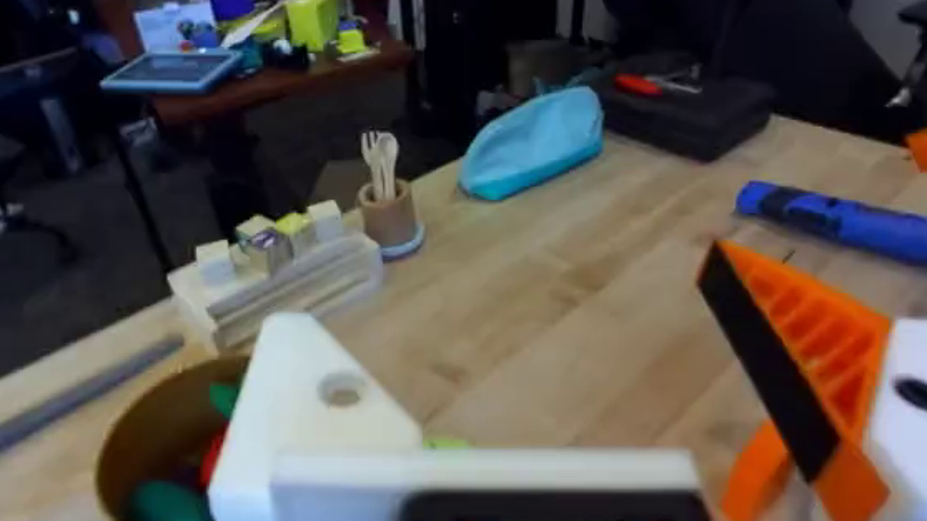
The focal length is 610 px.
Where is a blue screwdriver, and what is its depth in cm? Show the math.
Pixel: (906, 235)
Endpoints: (842, 242), (852, 202)
Size in pixels = √((852 - 842)² + (242 - 202)²) = 41 px
True size ≈ 4.2 cm
Distance = focal length × true size / size in pixels = 610 × 4.2 / 41 = 62.5 cm
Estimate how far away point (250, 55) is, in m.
1.56
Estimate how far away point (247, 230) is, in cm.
60.6
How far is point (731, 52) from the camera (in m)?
1.50
